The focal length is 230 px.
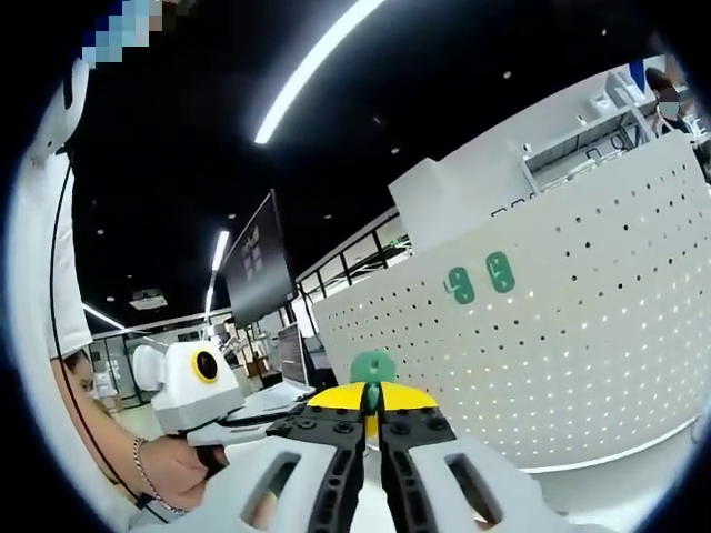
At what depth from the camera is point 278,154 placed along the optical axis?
7.108 ft

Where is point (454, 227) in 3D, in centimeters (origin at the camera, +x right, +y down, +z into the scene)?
(100.9, -54.0, 260.0)

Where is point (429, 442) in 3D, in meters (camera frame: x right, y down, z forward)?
(0.020, 0.056, 0.061)

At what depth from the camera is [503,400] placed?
23.0 centimetres

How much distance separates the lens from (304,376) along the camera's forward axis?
2.405 ft

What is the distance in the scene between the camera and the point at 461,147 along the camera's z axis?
251.6cm

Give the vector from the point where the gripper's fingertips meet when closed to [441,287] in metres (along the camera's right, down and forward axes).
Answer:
(0.079, -0.038, 0.154)

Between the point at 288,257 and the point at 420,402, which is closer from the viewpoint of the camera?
the point at 420,402

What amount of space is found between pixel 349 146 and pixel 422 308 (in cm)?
261.0

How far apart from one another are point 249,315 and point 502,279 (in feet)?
2.950

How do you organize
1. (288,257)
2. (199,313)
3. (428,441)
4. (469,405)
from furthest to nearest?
(199,313) → (288,257) → (469,405) → (428,441)

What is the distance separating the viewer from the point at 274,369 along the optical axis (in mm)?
3752

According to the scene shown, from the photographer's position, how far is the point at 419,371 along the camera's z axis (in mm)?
322

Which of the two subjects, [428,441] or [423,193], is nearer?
[428,441]

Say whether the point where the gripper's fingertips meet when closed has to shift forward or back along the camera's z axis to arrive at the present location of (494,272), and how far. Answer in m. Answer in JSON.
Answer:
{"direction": "forward", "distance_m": 0.104}

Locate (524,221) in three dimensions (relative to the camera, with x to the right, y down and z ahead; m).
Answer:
(0.161, -0.053, 0.200)

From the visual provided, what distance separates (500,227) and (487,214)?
2.583 metres

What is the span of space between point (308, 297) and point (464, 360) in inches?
215.84

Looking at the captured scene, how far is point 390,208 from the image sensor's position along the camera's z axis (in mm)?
3823

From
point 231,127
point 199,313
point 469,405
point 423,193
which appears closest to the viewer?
point 469,405

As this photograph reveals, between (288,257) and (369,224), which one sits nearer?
(288,257)

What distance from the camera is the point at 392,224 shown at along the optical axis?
3.857 metres

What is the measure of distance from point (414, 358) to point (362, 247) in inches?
161.68

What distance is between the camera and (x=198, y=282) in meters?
3.917

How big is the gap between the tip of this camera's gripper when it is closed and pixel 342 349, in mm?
342

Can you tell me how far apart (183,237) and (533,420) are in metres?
3.792

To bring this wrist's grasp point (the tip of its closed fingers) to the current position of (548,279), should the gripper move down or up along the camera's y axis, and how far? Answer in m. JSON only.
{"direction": "up", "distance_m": 0.049}
